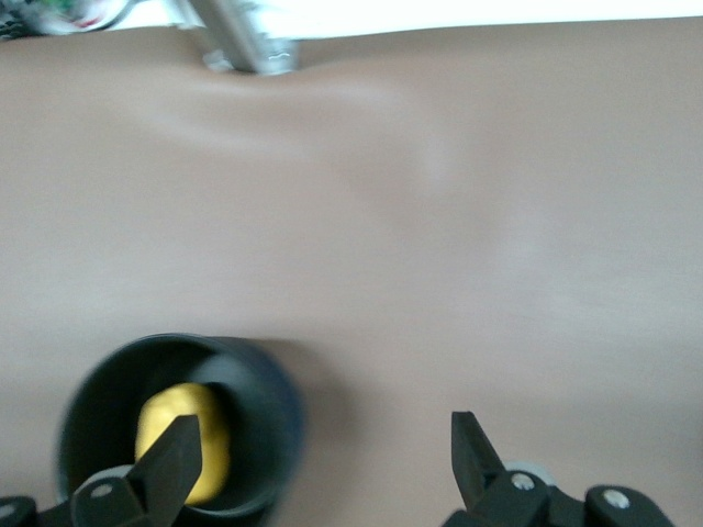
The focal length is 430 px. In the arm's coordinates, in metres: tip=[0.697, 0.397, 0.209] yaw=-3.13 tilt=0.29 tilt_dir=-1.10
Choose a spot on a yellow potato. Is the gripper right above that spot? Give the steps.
Yellow potato: at (183, 400)
Where the gripper would land: (371, 368)
Offset right in the picture ~ -0.147 m
Offset up in the picture ~ -0.020 m
Picture right, in the arm's axes = (cos(yaw), sin(yaw)) = (cos(-3.13), sin(-3.13)) = (-1.000, -0.012)
Picture up, in the arm's axes = (-sin(yaw), cos(yaw)) = (0.012, -1.000)
Move = offset right * picture right + offset up * picture up = -0.147 * (-1.000, -0.012) + (-0.020) * (0.012, -1.000) = (0.147, 0.022) m
Goal = tip + move = (0.697, 0.397) + (0.147, 0.022) = (0.844, 0.419) m
Length of the move = sqrt(0.147**2 + 0.022**2) = 0.149 m
Lined up (within 0.02 m)? 0.149 >= 0.02, so no
